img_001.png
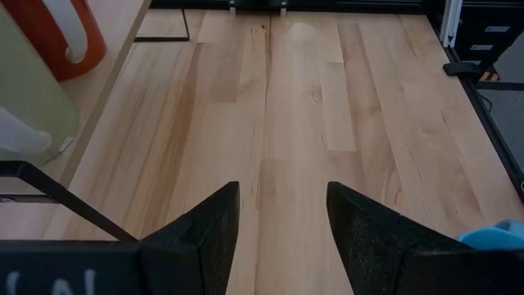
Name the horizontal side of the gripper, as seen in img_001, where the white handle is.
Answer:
left
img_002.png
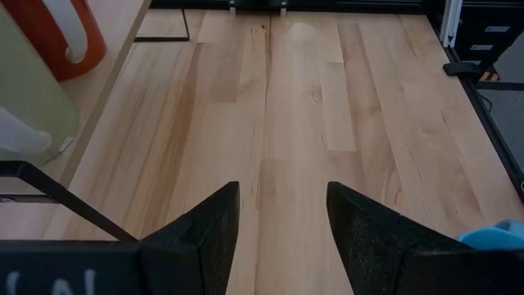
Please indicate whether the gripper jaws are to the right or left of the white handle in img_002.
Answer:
right
